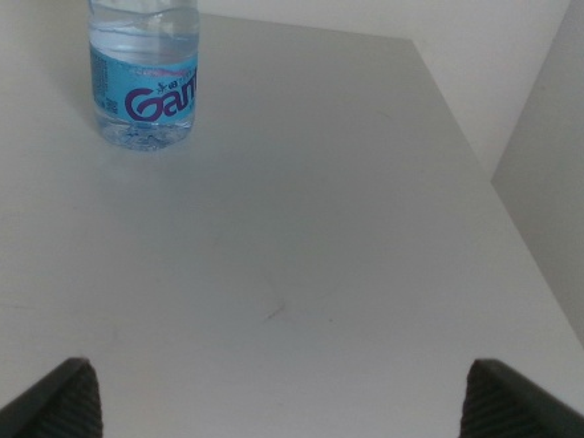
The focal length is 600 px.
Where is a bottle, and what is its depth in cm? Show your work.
Location: (142, 31)
Opposite edges: (92, 75), (195, 75)
Size in pixels = 195 − 92 = 103 px
True size ≈ 6.3 cm
Distance from the camera = focal length × true size ÷ size in pixels = 600 × 6.3 ÷ 103 = 36.7 cm
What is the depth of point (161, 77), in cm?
35.4
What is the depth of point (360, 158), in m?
0.425
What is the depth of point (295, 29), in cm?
61.2
